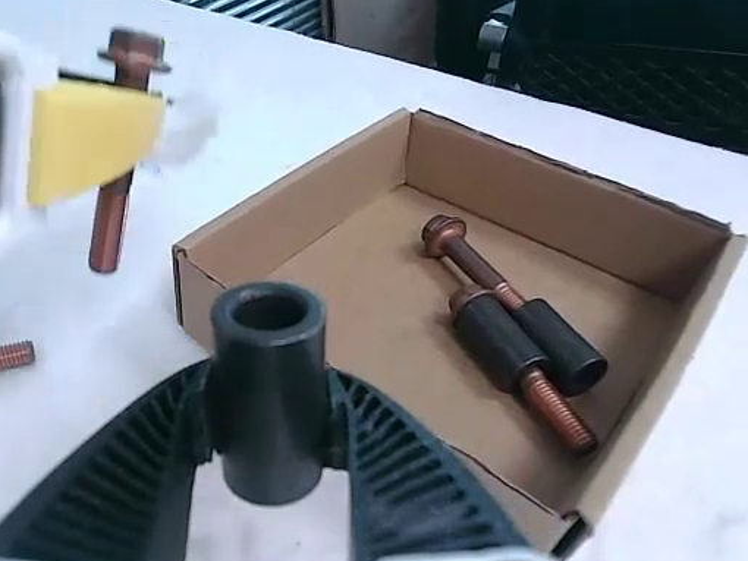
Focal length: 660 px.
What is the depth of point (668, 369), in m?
0.205
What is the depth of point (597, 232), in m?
0.286
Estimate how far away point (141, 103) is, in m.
0.172
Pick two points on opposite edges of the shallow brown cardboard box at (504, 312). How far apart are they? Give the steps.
Actual size ≈ 15.8 cm
Edge pixels: (278, 182), (664, 405)
Size in pixels = √((664 − 278)² + (405 − 182)²) = 446 px
